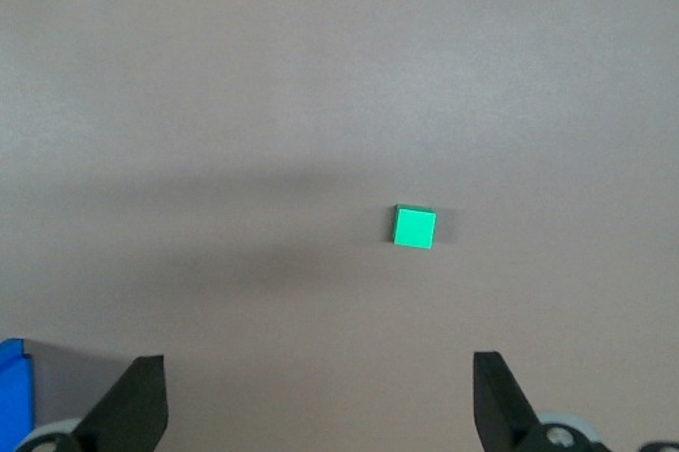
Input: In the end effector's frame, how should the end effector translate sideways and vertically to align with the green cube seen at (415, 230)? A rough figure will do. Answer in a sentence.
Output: The sideways and vertical offset from the gripper's axis to the green cube seen at (415, 230) is 0.07 metres to the right and 0.03 metres down.
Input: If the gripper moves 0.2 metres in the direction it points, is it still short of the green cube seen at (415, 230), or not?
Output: Yes
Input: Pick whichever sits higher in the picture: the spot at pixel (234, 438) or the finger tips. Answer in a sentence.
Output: In the picture, the finger tips appear higher than the spot at pixel (234, 438).
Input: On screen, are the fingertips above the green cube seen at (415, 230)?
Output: No.
